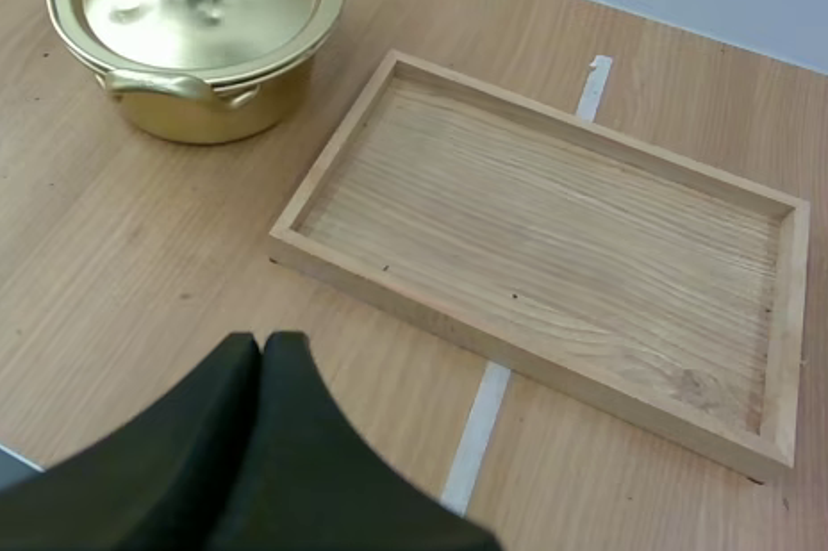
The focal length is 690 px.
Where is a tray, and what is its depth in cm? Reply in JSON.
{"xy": [536, 213], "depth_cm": 39.3}
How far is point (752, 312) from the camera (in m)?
0.360
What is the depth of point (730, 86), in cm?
47.5
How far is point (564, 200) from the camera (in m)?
0.399
